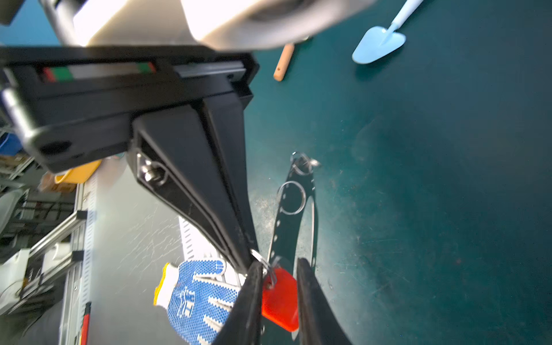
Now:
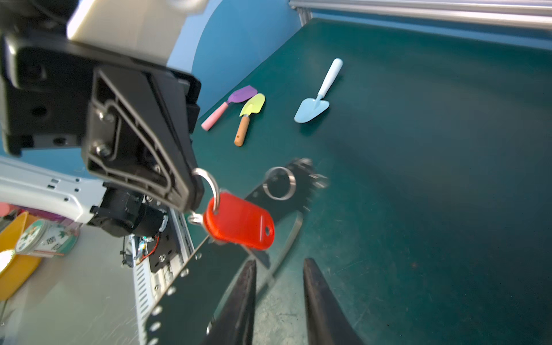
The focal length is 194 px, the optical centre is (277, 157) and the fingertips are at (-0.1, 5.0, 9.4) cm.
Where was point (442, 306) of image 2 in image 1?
[476, 307]
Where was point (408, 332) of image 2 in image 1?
[428, 316]
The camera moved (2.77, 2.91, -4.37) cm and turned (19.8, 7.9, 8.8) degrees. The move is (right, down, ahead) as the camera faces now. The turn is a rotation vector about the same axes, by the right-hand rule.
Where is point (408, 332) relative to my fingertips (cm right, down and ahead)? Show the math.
Same point in image 1: (428, 316)
Lens distortion: small
Without the rotation = (428, 316) rotated by (-19.8, -7.9, -8.8) degrees = (473, 405)
Disparity in y = 405 − 332 = 73 px
Pixels from centre = 405 − 157 = 248 px
Depth = (focal length × move down − pixels from centre × move ahead) / disparity = (194 × 2.91 − 248 × (-4.37)) / 73 = (564.54 − (-1083.76)) / 73 = 1648.3 / 73 = 22.6 cm
Right of the camera ≈ 15.2 cm
Down from the camera ≈ 19.2 cm
From the fingertips = (right, down, depth) − fingertips = (15.2, 19.2, 22.6) − (-0.1, 5.0, 9.4) = (15.3, 14.2, 13.2) cm
Between the fingers? no
